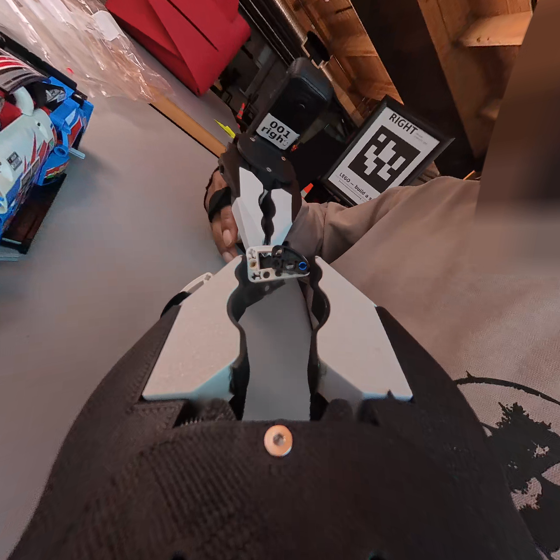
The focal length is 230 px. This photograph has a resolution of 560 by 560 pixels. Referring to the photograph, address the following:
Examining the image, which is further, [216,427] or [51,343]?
[51,343]

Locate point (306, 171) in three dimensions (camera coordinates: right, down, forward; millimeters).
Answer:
(145, -596, 1288)

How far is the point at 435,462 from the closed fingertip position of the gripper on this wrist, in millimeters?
120

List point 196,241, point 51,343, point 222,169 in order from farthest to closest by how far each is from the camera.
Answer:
1. point 196,241
2. point 222,169
3. point 51,343

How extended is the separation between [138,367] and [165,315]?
0.076 feet

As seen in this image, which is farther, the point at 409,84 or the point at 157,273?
the point at 409,84

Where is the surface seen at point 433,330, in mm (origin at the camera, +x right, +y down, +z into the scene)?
(162, 54, 247)

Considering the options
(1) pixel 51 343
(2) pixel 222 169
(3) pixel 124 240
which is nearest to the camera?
(1) pixel 51 343

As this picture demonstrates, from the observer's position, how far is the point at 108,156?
271mm

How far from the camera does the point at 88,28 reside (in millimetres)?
355

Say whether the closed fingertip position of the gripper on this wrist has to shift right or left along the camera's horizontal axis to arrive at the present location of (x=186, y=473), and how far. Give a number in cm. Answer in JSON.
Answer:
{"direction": "left", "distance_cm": 1.8}

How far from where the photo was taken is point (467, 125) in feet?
12.930

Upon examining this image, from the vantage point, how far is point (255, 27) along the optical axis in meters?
4.983

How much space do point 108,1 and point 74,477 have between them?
1.085 metres

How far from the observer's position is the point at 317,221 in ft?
1.485

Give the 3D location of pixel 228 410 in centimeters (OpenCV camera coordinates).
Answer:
(-1.3, 3.3, 5.9)

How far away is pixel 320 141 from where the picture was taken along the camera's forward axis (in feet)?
4.473

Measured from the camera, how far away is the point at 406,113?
70.0 cm

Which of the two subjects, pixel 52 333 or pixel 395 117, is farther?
pixel 395 117

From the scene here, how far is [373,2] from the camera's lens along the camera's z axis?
9.775 feet

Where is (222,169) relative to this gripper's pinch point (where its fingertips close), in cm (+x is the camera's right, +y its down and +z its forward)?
(-5.5, -9.1, 7.3)

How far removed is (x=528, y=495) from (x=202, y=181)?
522 mm

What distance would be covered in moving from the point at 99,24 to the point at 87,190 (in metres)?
0.415

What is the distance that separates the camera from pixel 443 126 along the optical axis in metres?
4.005

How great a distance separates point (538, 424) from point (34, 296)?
34.9 cm

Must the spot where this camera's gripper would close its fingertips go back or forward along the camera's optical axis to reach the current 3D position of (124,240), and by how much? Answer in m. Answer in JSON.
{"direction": "forward", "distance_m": 0.052}

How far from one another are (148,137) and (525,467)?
58.1 centimetres
